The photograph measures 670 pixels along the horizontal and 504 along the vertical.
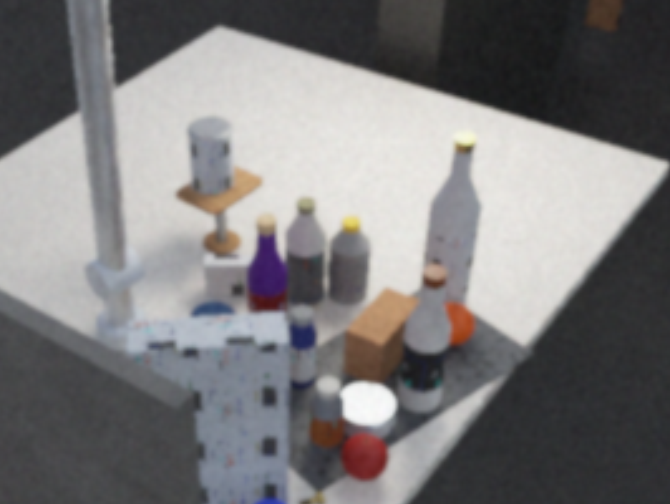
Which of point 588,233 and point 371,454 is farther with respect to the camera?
point 588,233

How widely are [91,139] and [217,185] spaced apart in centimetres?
36.2

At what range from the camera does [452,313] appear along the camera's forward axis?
1.53m

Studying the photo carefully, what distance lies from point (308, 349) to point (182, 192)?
39.5 centimetres

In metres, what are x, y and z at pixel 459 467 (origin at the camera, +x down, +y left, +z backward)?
(0.512, -0.294, -2.413)

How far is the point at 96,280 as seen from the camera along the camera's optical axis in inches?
57.37

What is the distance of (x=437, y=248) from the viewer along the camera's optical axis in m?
1.54

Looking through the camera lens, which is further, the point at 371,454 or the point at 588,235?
the point at 588,235

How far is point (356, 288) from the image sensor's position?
161.3cm

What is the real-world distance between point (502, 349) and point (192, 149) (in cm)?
57.3

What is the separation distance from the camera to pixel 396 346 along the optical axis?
1.49 metres

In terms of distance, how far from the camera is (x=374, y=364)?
146.0 centimetres

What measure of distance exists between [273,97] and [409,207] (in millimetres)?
477

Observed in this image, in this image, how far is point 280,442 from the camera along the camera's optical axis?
1219 millimetres

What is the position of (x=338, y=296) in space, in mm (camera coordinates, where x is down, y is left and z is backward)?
(71, -5, -1624)

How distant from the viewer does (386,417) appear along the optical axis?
54.67 inches

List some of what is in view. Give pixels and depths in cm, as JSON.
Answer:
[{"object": "can", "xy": [369, 409], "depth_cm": 139.8}, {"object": "box", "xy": [227, 399], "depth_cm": 116.3}, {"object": "bottle", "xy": [454, 223], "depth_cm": 150.3}]
